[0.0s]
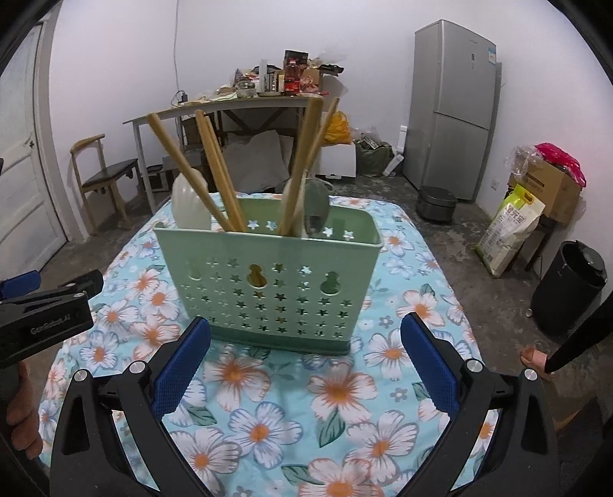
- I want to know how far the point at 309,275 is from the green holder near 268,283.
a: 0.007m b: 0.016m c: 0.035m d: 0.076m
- c
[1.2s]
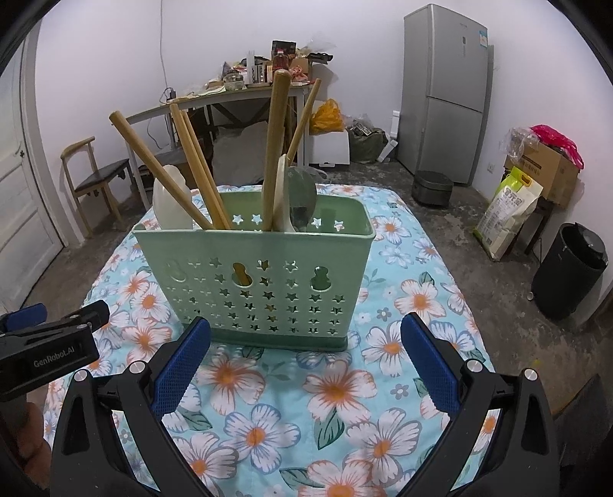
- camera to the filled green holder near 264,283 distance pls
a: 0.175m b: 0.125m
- a
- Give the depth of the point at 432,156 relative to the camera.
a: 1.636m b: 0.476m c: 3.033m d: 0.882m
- a
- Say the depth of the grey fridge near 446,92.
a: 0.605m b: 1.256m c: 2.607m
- b
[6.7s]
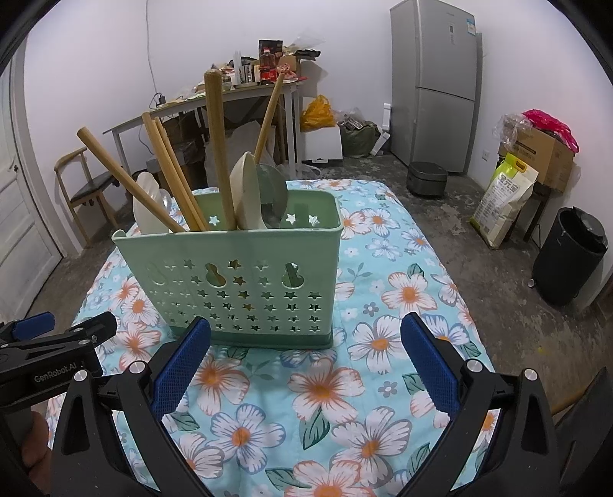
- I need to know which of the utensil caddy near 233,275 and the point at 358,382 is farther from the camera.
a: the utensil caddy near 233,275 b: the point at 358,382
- b
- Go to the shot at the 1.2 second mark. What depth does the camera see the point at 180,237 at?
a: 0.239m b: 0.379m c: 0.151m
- c
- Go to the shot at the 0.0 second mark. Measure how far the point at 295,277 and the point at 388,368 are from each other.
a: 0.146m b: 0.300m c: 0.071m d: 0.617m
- a
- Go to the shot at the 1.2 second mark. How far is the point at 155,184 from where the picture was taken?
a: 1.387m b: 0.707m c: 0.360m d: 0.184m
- d
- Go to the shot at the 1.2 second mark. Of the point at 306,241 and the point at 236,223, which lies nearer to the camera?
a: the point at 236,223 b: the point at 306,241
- b
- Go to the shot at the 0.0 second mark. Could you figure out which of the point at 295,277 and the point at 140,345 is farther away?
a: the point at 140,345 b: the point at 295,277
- a
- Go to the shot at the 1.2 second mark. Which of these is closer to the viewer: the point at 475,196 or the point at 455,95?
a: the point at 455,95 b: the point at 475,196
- a
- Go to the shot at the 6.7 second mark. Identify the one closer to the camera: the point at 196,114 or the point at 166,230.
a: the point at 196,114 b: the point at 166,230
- b
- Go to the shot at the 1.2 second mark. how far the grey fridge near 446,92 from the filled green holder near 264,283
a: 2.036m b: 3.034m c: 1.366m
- a
